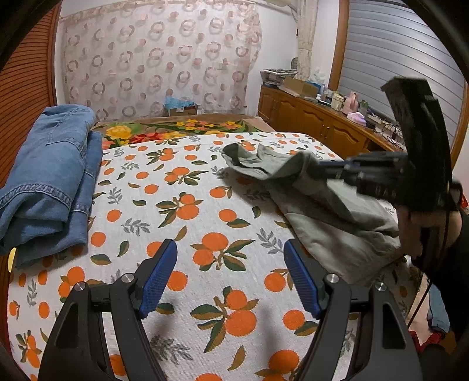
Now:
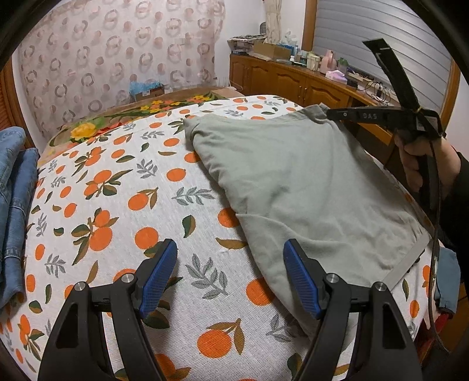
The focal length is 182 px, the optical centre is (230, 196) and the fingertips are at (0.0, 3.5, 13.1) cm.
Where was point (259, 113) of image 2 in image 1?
[295, 148]
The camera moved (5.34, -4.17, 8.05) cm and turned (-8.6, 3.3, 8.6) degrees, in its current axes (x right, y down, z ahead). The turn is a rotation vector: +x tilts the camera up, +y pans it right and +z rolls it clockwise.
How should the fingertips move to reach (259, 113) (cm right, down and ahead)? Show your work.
Match in image 1: (295, 148)
Lens distortion: too large to triangulate
Estimated depth: about 29.1 cm
Right of the camera: about 5.1 cm
Down from the camera: about -14.5 cm
From the fingertips = (right, down, depth) - fingertips = (5.1, -14.5, 29.1) - (0.0, 3.5, 13.1) = (5.1, -18.0, 16.0) cm
Would the fingertips close on that exact spot? no
